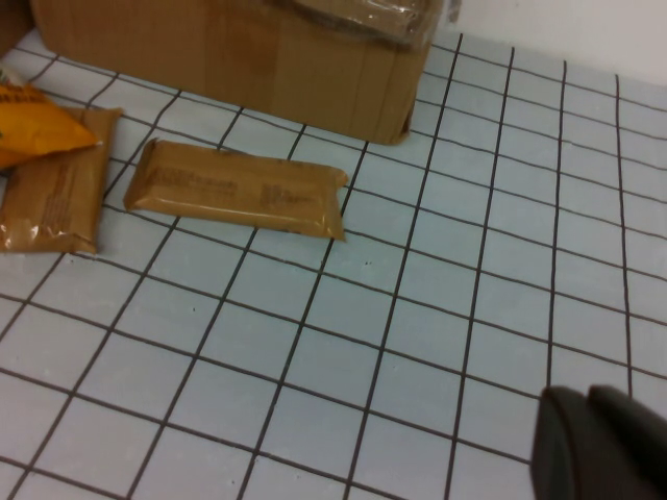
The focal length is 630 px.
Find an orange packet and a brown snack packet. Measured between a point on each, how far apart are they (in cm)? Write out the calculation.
Orange packet: pixel (35, 129), depth ~ 37.2 cm
Brown snack packet: pixel (181, 179), depth ~ 39.4 cm
Offset in the image plane ~ 8.3 cm
Depth offset = 39.4 - 37.2 = 2.2 cm
Distance = sqrt(offset in the image plane**2 + depth offset**2) = sqrt(8.3**2 + 2.2**2) = 8.6 cm
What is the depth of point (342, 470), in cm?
31.5
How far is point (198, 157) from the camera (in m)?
0.408
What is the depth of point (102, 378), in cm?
32.7
